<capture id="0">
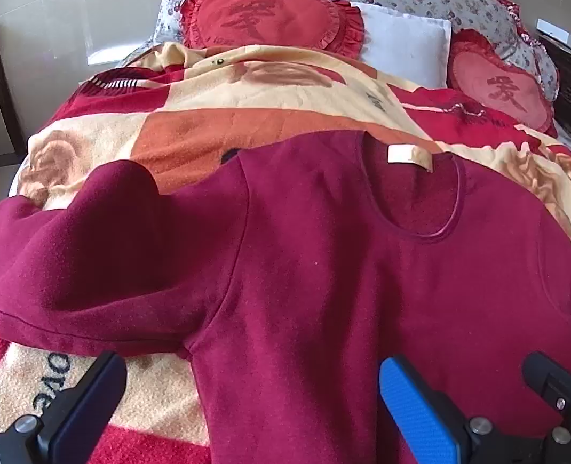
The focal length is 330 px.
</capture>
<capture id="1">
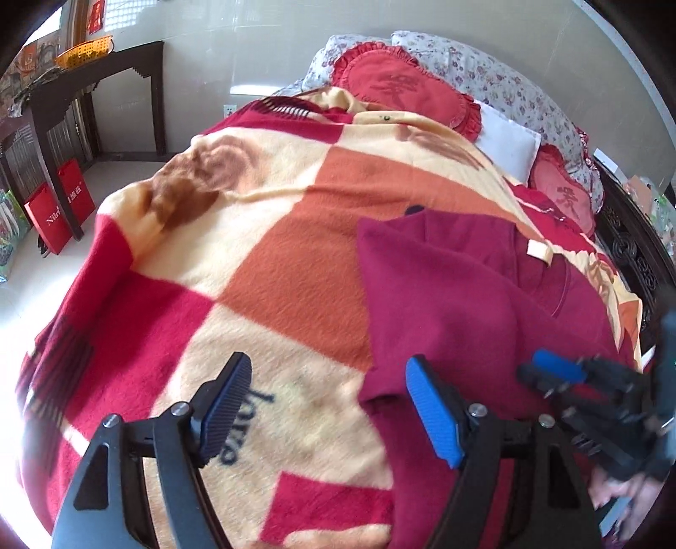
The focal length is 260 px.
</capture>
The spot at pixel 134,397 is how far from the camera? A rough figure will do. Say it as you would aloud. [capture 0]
Seventeen centimetres.
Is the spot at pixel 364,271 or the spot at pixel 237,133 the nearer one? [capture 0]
The spot at pixel 364,271.
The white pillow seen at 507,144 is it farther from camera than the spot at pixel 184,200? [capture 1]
Yes.
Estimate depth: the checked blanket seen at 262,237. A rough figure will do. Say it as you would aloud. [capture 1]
Twenty centimetres.
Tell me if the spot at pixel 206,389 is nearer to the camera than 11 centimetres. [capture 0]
No.
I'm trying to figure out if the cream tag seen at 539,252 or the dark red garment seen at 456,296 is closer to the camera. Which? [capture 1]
The dark red garment.
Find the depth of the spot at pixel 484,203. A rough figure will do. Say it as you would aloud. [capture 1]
Twenty-six centimetres.
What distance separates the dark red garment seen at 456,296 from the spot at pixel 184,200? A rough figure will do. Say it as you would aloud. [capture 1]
Twenty-five centimetres.
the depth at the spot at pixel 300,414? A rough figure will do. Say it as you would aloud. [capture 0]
Fifteen centimetres.
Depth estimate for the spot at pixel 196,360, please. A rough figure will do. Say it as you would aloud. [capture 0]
Eighteen centimetres.
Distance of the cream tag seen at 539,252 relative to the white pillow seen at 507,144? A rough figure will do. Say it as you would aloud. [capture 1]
Fifty-eight centimetres.
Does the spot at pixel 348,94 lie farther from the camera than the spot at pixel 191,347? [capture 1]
Yes.
